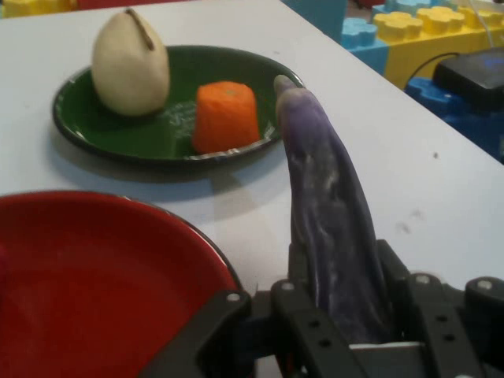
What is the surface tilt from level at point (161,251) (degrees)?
55 deg

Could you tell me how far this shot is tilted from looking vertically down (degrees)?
53 deg

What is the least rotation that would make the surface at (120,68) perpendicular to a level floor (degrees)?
13 deg

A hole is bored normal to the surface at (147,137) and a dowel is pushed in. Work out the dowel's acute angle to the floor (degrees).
88 deg

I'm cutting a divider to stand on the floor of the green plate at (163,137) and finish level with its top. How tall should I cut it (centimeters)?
3.0 cm

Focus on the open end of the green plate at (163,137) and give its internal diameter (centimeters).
21.1 cm

